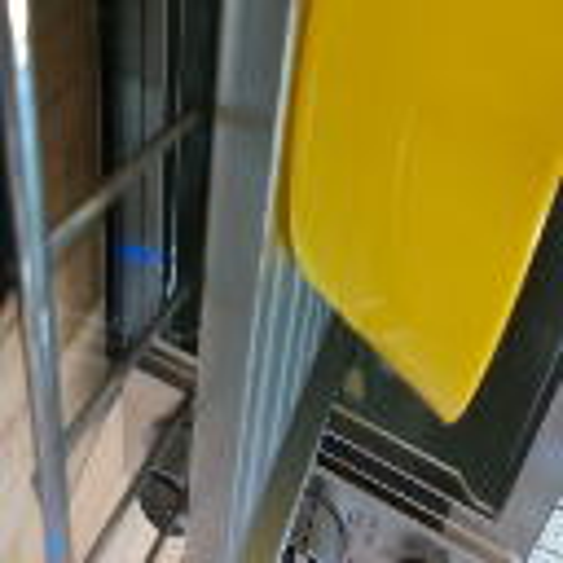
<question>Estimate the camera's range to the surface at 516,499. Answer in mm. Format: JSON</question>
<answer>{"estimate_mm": 240}</answer>
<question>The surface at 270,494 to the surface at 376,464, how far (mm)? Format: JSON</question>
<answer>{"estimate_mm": 65}</answer>
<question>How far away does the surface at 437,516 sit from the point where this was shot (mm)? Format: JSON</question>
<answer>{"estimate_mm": 254}</answer>
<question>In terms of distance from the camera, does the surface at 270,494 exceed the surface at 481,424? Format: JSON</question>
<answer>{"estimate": false}</answer>
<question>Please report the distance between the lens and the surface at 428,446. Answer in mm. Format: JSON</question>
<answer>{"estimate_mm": 260}</answer>
